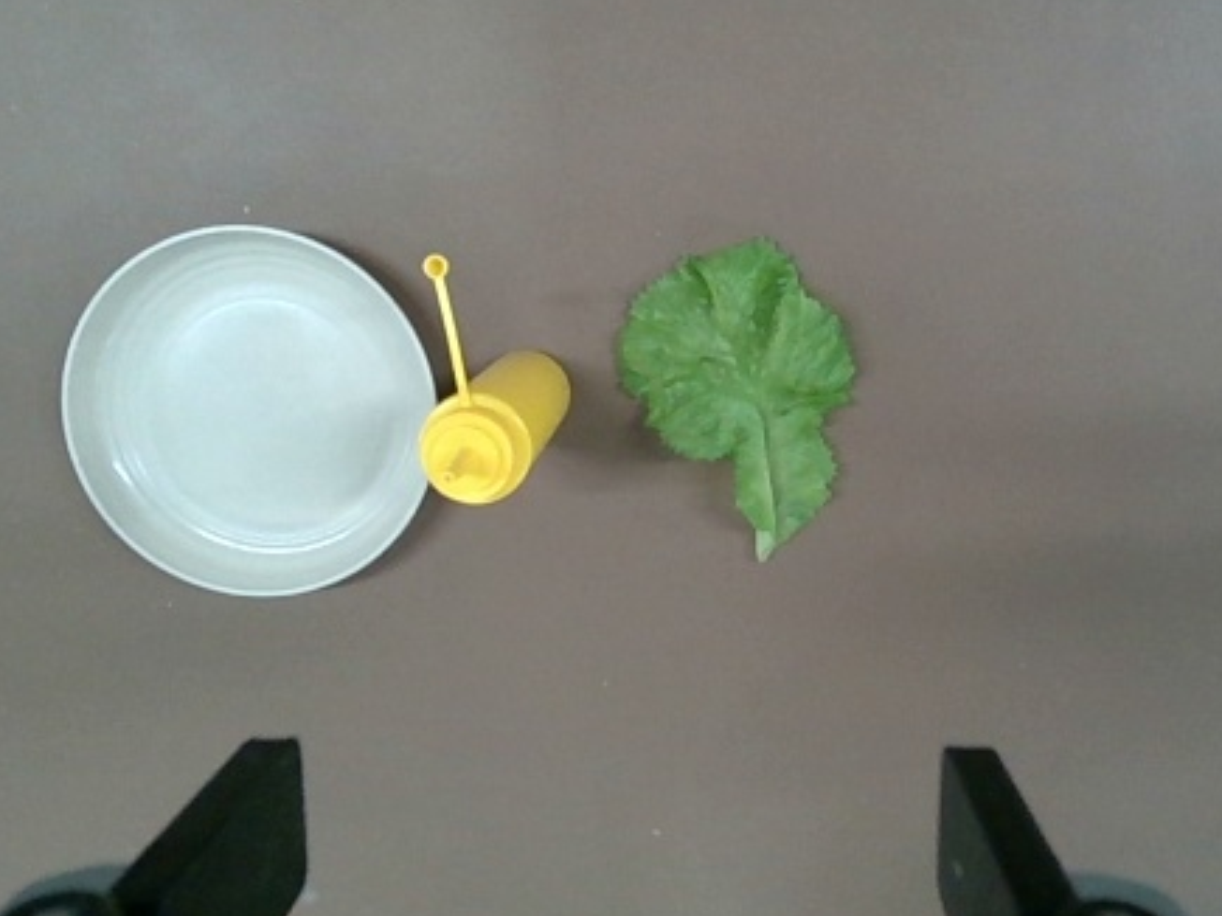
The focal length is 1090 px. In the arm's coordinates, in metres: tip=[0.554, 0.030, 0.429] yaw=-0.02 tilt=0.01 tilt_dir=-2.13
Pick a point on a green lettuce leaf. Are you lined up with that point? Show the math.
Green lettuce leaf: pixel (737, 363)
Where the gripper would land: (680, 390)
Offset right in the picture ~ 0.031 m
Offset up in the picture ~ 0.014 m
Picture right, in the arm's axes = (cos(yaw), sin(yaw)) = (cos(-0.02), sin(-0.02)) = (1.000, -0.020)
Picture up, in the arm's axes = (-sin(yaw), cos(yaw)) = (0.020, 1.000)
Move = offset right * picture right + offset up * picture up = 0.031 * (1.000, -0.020) + 0.014 * (0.020, 1.000) = (0.031, 0.013) m
Target = tip + move = (0.554, 0.030) + (0.031, 0.013) = (0.585, 0.043) m
Distance to move = sqrt(0.031**2 + 0.013**2) = 0.034 m
Lined up (within 0.02 m)? 0.034 >= 0.02, so no
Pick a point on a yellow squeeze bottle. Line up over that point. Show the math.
Yellow squeeze bottle: pixel (487, 434)
Where the gripper would land: (680, 390)
Offset right in the picture ~ -0.075 m
Offset up in the picture ~ 0.002 m
Picture right, in the arm's axes = (cos(yaw), sin(yaw)) = (cos(-0.02), sin(-0.02)) = (1.000, -0.020)
Picture up, in the arm's axes = (-sin(yaw), cos(yaw)) = (0.020, 1.000)
Move = offset right * picture right + offset up * picture up = -0.075 * (1.000, -0.020) + 0.002 * (0.020, 1.000) = (-0.075, 0.004) m
Target = tip + move = (0.554, 0.030) + (-0.075, 0.004) = (0.479, 0.034) m
Distance to move = sqrt((-0.075)**2 + 0.004**2) = 0.075 m
Lined up before the move (within 0.02 m)? 0.075 >= 0.02, so no
